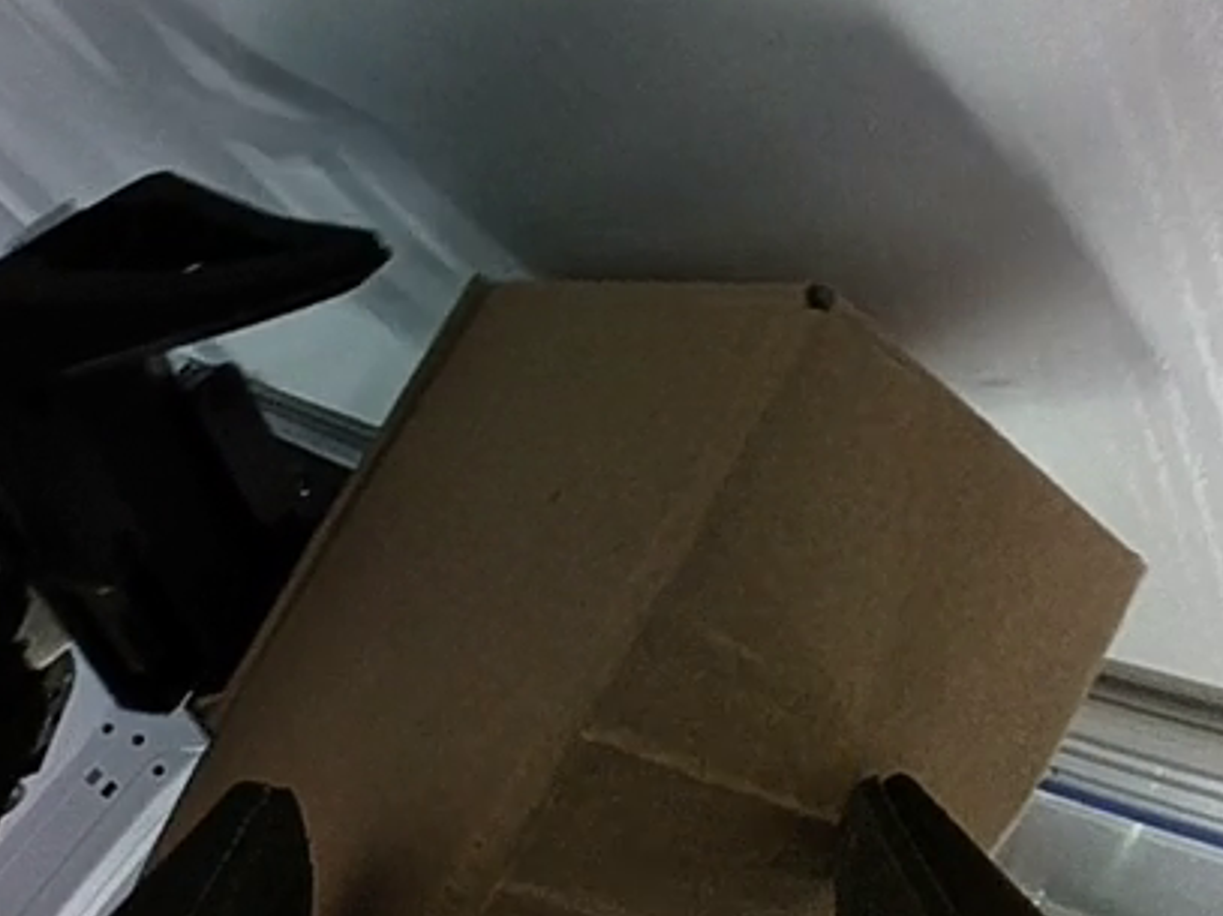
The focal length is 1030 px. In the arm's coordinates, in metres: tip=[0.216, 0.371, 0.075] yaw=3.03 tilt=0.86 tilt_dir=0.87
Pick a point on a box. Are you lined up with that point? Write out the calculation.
Box: at (671, 566)
Spot straight below the gripper: (911, 246)
Offset right in the image ≈ -0.005 m
Offset up in the image ≈ 0.019 m, after correcting for the viewing angle (in raw pixels, the point is below the landing spot)
Image right, in the arm's axes = (cos(yaw), sin(yaw)) = (cos(3.03), sin(3.03)) = (-0.994, 0.111)
Image up, in the arm's axes = (-sin(yaw), cos(yaw)) = (-0.111, -0.994)
Move = offset right * image right + offset up * image up = -0.005 * (-0.994, 0.111) + 0.019 * (-0.111, -0.994) = (0.003, -0.019) m
Target = tip + move = (0.216, 0.371) + (0.003, -0.019) = (0.219, 0.352) m
Distance to move = sqrt(0.003^2 + (-0.019)^2) = 0.019 m
Lined up (within 0.02 m)? 0.019 < 0.02, so yes
